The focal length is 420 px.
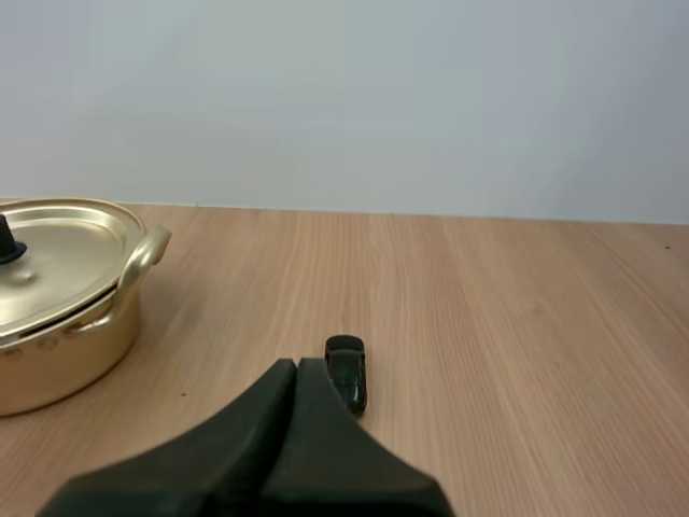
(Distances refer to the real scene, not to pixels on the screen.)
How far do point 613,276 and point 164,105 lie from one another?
18.89 inches

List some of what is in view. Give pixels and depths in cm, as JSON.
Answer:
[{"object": "pot", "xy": [65, 324], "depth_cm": 22.4}, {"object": "car", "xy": [347, 372], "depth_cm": 26.0}]

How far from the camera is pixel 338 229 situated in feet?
1.49

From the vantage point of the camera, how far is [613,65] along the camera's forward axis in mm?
396

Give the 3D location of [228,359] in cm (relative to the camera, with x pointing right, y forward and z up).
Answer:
(-8.4, 29.4, -6.8)

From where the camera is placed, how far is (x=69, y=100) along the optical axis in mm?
430

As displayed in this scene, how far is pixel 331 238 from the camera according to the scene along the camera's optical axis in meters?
0.44

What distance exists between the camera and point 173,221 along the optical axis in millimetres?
459

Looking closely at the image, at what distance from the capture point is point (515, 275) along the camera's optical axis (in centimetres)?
39.3

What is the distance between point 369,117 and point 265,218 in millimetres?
158

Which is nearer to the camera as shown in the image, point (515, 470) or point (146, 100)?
point (515, 470)

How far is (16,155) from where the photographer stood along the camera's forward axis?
1.530ft

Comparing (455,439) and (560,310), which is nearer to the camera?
(455,439)

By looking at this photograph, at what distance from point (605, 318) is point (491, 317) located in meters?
0.10

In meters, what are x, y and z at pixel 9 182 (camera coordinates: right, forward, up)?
(-0.398, 0.486, 0.095)

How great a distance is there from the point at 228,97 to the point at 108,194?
19.5cm

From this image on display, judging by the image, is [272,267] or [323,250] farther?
[323,250]

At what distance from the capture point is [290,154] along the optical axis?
456 millimetres
